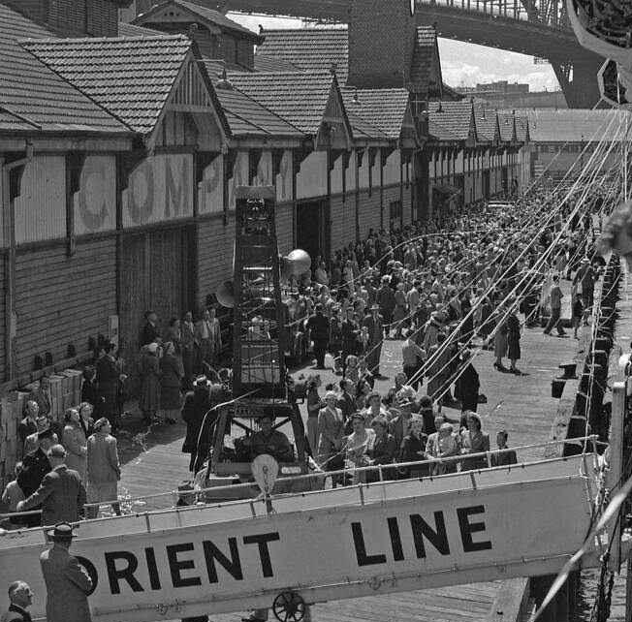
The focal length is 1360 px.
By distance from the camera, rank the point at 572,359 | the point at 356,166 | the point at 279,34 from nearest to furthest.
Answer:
the point at 572,359
the point at 356,166
the point at 279,34

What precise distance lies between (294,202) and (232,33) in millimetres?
14146

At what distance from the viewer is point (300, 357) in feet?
90.8

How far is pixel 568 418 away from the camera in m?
21.5

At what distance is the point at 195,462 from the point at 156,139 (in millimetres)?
10144

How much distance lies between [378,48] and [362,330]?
3825cm

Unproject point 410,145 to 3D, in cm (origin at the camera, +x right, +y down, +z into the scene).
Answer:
(358, -626, 5156)

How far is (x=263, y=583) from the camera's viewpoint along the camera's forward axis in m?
12.1

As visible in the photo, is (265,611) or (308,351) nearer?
(265,611)

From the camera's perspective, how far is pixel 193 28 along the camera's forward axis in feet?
151

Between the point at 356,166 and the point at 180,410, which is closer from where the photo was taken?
the point at 180,410

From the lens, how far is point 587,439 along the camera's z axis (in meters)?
11.2

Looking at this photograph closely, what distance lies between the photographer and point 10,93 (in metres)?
21.4

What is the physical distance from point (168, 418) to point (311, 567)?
35.2ft

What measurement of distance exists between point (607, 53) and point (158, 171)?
1711 centimetres

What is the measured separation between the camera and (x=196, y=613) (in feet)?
39.4

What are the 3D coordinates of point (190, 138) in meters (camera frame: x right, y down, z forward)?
(-2.53, -3.48, 27.39)

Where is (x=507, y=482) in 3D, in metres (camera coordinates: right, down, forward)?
(1.68, 1.51, 12.03)

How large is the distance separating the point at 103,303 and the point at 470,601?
442 inches

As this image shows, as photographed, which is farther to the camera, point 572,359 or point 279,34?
point 279,34

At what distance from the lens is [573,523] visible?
11901 millimetres

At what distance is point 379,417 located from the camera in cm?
1625

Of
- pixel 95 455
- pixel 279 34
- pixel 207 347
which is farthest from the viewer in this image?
pixel 279 34
